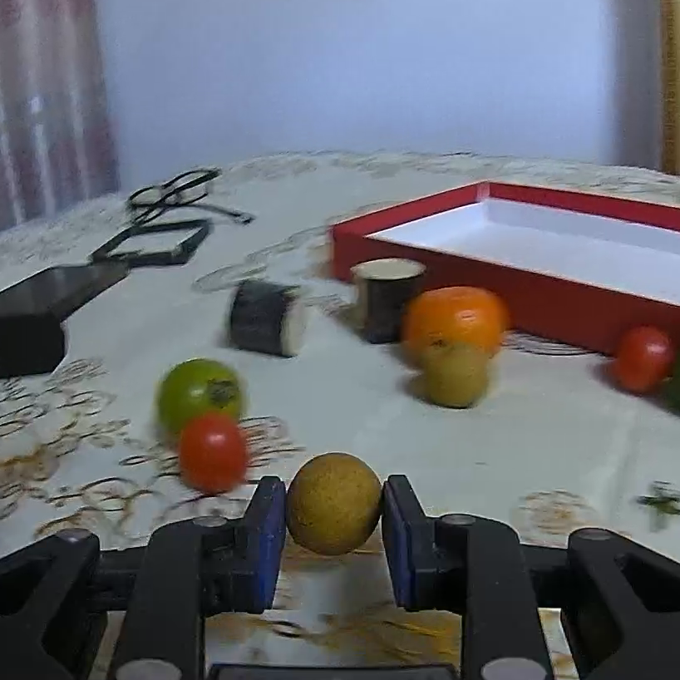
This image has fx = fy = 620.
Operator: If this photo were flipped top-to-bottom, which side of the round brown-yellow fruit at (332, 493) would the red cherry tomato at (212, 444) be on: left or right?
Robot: left
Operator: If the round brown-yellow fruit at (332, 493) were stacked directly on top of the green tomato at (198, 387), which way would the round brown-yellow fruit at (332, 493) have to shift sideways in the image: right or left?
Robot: left
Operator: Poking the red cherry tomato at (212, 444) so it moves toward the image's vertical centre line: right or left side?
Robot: left
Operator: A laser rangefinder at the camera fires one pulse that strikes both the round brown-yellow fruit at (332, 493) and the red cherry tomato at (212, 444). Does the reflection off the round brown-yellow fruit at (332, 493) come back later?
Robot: no
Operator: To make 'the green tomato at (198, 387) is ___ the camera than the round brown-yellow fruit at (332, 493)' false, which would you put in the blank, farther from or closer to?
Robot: closer to
